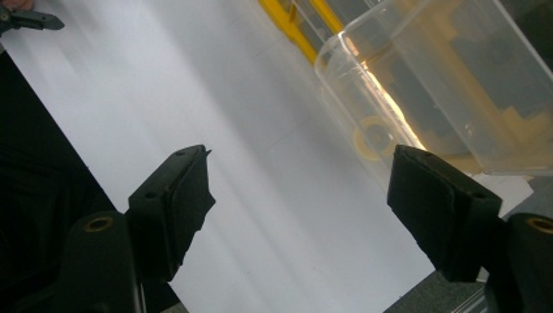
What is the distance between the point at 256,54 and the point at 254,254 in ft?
0.941

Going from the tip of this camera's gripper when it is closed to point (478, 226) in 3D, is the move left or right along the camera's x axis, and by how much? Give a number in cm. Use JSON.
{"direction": "right", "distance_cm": 4.1}

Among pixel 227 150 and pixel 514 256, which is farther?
pixel 227 150

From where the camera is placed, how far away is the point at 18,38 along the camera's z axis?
394mm

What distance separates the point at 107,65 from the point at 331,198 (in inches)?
14.57

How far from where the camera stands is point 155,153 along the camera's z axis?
0.394 m

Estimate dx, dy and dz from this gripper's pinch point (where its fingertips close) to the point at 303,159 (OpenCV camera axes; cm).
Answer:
(3.0, -0.2, 29.4)

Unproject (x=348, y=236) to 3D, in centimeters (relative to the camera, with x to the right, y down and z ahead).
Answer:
(10.3, 11.4, 40.2)

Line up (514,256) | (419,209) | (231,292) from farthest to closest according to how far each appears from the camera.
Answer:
(231,292) → (419,209) → (514,256)

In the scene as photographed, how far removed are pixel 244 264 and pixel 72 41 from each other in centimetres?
39.7

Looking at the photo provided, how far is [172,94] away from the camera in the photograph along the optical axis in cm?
40.2

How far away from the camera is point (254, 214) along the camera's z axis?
0.398 metres

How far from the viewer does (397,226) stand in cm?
40.5

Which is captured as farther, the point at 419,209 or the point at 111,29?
the point at 111,29

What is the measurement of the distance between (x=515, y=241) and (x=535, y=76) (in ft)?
0.346

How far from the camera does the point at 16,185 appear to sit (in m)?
0.428

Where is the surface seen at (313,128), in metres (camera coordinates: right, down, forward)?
(0.054, -0.040, 0.410)

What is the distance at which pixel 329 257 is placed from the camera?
399 millimetres

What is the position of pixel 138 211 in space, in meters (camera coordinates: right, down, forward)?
(-0.033, 0.013, 0.068)

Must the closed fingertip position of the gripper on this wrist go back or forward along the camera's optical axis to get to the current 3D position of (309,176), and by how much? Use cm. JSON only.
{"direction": "forward", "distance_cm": 29.3}

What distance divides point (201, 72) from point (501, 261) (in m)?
0.402

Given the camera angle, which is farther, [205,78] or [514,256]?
[205,78]

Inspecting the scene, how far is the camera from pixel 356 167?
1.340 feet

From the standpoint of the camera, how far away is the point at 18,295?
15.79 inches

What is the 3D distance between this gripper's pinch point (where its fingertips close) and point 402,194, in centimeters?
3.8

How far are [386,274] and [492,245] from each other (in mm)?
375

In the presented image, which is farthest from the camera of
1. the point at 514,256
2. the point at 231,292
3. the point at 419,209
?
the point at 231,292
